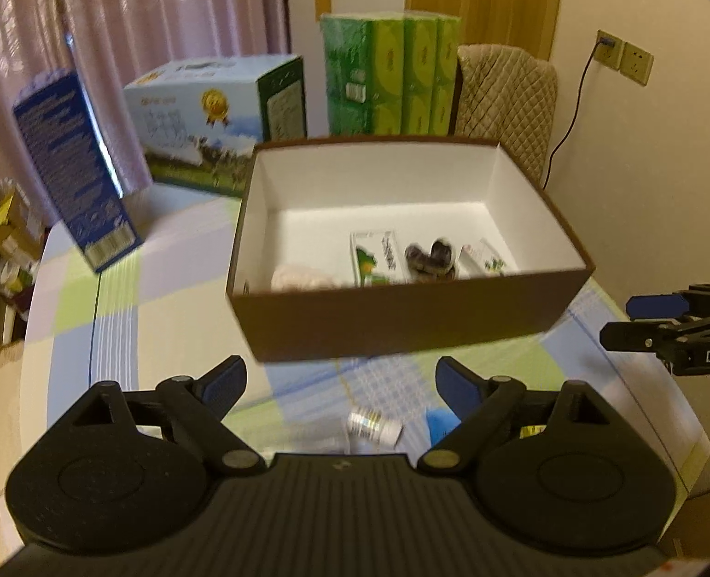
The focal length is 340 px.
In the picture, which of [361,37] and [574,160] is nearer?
[361,37]

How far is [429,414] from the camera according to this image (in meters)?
0.312

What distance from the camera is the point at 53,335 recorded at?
335 mm

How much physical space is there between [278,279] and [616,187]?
2.948 ft

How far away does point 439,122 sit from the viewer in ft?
1.944

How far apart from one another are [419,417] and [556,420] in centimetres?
26.1

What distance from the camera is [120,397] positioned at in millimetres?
74

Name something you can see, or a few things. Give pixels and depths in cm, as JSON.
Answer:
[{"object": "light blue printed box", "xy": [203, 124], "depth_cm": 41.3}, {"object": "dark blue carton", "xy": [74, 170], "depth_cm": 29.7}, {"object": "light bulb", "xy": [374, 426], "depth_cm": 28.3}, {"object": "green tissue pack", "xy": [392, 73], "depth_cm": 43.1}, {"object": "small white packet", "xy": [486, 258], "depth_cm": 40.6}, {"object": "green-and-white carton", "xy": [378, 260], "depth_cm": 39.4}]

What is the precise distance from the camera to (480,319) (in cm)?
31.9

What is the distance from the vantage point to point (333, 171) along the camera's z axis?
1.465 feet

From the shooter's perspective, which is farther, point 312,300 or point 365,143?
point 365,143

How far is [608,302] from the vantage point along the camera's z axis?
0.399 metres

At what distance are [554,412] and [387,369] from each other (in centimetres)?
28.0

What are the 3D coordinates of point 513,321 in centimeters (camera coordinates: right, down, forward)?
(16.6, 3.5, 33.2)

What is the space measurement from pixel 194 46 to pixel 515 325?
1.403 metres

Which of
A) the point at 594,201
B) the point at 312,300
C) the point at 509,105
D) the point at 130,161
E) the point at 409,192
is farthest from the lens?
the point at 130,161

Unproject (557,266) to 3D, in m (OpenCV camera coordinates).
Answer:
(0.232, -0.023, 0.344)

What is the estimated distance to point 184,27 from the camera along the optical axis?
0.897m
